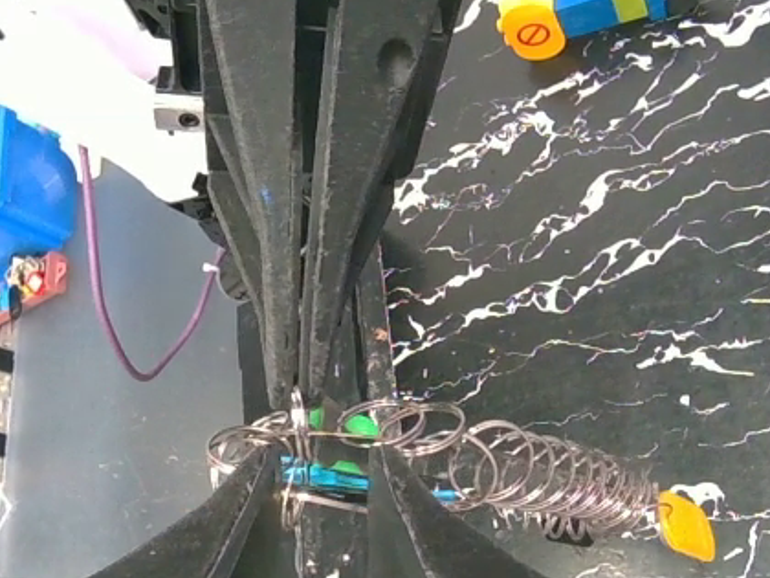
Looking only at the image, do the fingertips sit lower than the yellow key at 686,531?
No.
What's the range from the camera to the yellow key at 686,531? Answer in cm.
40.8
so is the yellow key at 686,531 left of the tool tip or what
No.
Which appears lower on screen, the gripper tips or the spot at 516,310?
The gripper tips.
